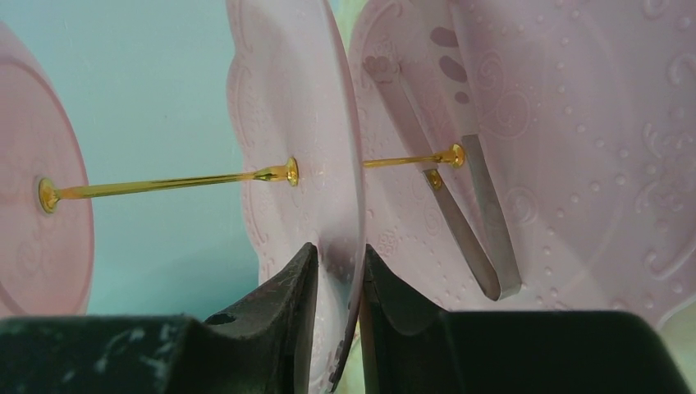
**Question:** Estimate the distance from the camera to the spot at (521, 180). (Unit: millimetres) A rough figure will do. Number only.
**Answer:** 178

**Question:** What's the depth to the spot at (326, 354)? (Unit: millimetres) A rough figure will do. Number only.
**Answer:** 132

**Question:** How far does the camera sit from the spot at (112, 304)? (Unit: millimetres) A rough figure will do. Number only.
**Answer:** 636

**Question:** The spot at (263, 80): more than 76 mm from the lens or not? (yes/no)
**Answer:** yes

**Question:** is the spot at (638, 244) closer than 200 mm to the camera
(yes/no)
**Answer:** yes

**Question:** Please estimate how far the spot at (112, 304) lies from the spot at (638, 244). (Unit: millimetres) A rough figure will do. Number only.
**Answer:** 758

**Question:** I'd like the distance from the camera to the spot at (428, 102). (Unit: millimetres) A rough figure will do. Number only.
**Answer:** 229

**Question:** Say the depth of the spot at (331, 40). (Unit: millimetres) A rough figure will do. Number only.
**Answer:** 117

